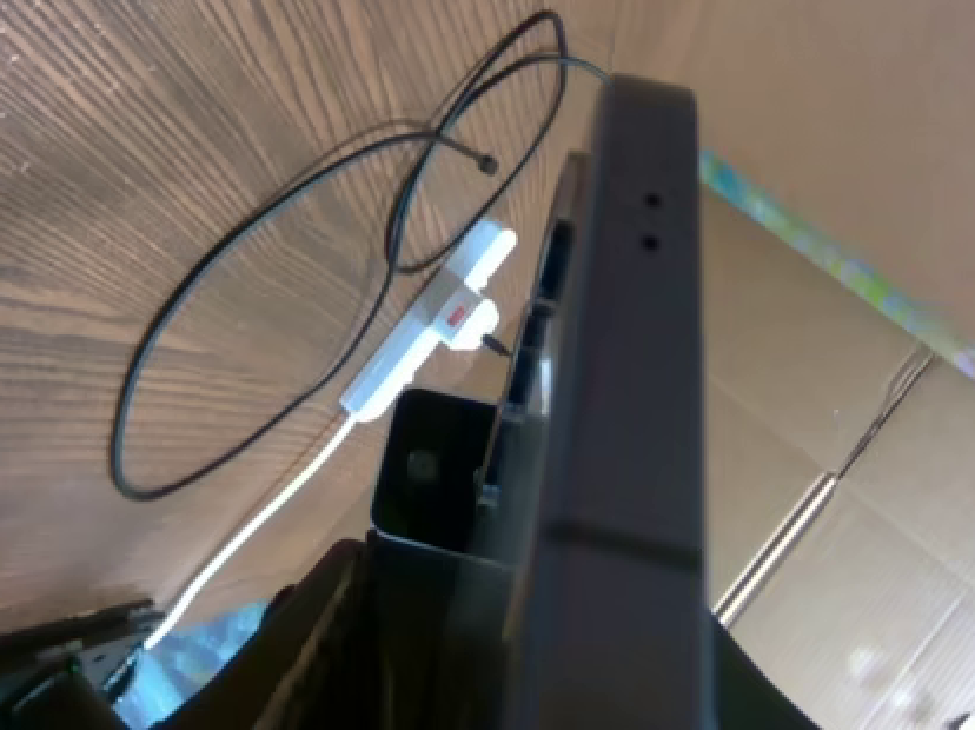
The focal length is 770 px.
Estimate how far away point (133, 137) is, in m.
0.267
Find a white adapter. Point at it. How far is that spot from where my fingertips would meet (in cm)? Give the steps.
Where the fingertips would meet: at (458, 578), depth: about 9.5 cm
White adapter: at (450, 316), depth: about 62.6 cm
Forward = object depth - fingertip depth = 62.6 - 9.5 = 53.1 cm
Right of the fingertips: about -1.1 cm
Down from the fingertips: about -2.6 cm
Total distance = sqrt(forward^2 + right^2 + down^2) = sqrt(53.1^2 + (-1.1)^2 + (-2.6)^2) = 53.2 cm
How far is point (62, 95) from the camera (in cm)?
23.3
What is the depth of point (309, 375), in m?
0.558
